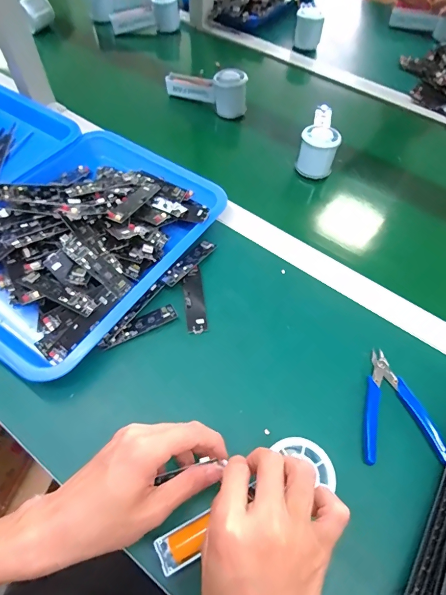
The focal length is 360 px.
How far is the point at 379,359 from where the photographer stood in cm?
39.8

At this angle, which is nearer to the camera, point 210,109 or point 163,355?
point 163,355

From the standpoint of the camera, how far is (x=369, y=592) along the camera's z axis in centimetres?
30.0

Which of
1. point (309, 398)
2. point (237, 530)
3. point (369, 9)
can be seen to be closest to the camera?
point (237, 530)

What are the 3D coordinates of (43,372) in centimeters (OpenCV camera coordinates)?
(-17.3, 7.3, 34.7)

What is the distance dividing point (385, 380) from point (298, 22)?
29.70 inches

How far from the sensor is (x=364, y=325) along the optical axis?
1.394ft

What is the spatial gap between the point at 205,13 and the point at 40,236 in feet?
2.300

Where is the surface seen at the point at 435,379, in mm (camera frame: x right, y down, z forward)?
(229, 88, 387)

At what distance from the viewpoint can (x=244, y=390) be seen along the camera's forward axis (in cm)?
40.6

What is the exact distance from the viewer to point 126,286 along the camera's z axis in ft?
1.318

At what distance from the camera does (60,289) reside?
0.388 meters

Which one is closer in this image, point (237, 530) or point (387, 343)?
point (237, 530)

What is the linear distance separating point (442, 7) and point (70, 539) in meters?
1.095

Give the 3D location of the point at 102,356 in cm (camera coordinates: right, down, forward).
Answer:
(-13.2, 6.5, 39.3)

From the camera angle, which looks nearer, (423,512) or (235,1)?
(423,512)

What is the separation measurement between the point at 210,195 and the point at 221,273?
0.384ft

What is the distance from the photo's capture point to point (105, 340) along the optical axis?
39.6 cm

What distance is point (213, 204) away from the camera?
1.571 feet

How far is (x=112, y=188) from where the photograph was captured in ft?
1.574

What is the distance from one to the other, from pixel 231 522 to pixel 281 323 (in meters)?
0.238

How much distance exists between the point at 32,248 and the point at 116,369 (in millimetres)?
165

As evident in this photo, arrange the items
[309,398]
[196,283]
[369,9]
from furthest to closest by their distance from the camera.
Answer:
[369,9], [196,283], [309,398]
